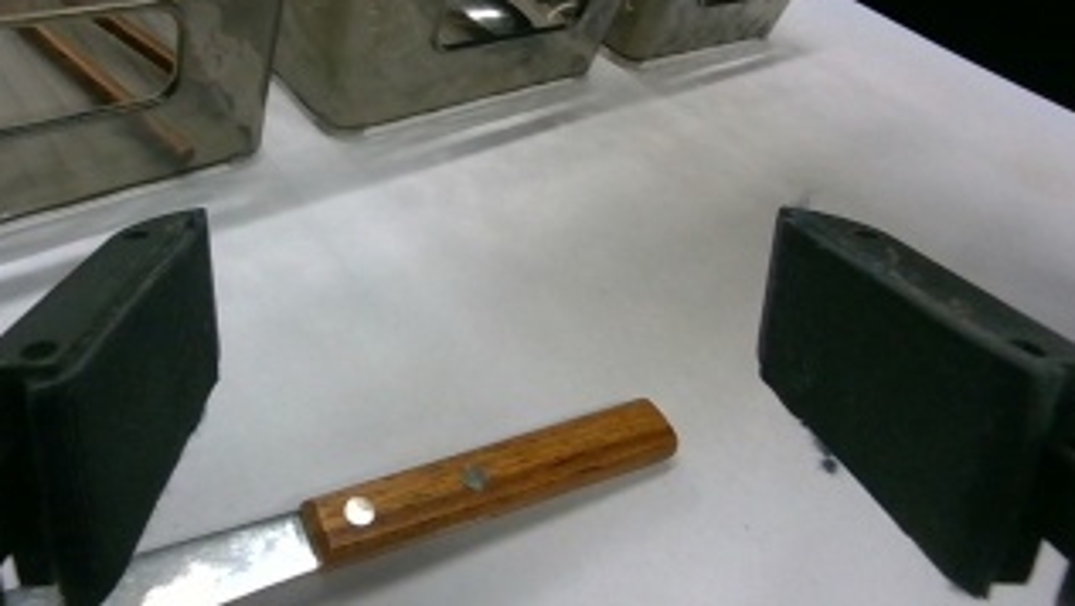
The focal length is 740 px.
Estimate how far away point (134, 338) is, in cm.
7.3
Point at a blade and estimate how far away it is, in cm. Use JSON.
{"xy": [209, 570], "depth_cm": 13.4}
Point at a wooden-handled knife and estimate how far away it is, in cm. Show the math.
Location: (474, 485)
Edges: (378, 477), (400, 545)
Apparent size = sqrt((400 - 378)^2 + (545 - 477)^2) = 71 px
Actual size: about 1.4 cm
Distance from the camera = focal length * actual size / apparent size = 740 * 1.4 / 71 = 14.6 cm
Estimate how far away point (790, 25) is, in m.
0.482
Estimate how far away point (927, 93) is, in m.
0.455
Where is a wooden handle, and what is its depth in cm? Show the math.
Location: (365, 519)
Edges: (480, 449), (501, 513)
Apparent size = sqrt((501 - 480)^2 + (513 - 449)^2) = 67 px
Actual size: about 1.4 cm
Distance from the camera = focal length * actual size / apparent size = 740 * 1.4 / 67 = 15.5 cm
